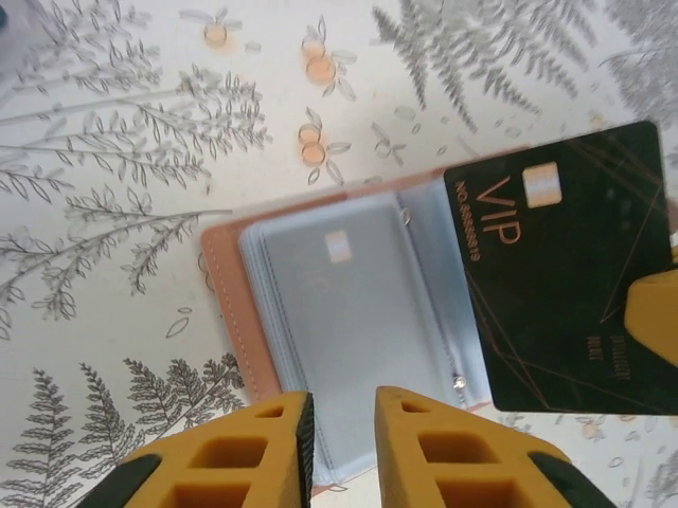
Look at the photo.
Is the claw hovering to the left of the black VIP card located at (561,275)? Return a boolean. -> True
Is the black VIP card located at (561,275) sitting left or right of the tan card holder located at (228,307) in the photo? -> Right
